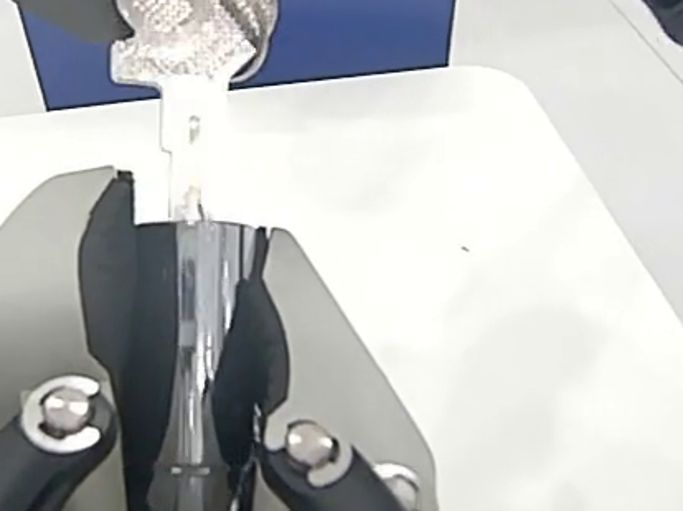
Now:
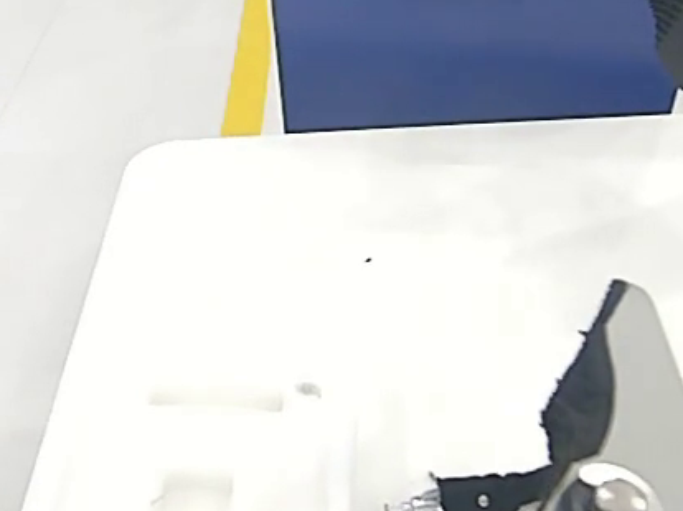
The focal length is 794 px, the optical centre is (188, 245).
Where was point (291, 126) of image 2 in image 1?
[51, 105]
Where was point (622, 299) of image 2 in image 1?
moved
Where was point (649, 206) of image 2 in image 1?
[415, 165]
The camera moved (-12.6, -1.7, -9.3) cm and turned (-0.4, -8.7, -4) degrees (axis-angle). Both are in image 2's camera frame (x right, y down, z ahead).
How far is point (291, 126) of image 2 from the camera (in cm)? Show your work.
Match in image 1: (51, 105)
Lens distortion: small
Corrected for the turn = (51, 105) rotated by (0.4, 8.7, 4) degrees = (183, 96)
Shift in x = 183 − 291 = -108 px
Pixels from centre = 183 − 188 = -5 px
Depth = (focal length × move right − pixels from centre × move ahead) / shift = (794 × (-12.6) − (-5) × (-9.3)) / (-108) = (-10004.4 − 46.5) / (-108) = -10050.9 / (-108) = 93.1 cm
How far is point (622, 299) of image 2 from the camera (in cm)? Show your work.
Match in image 1: it moved, so can't triangulate
Depth ≈ 11.4 cm
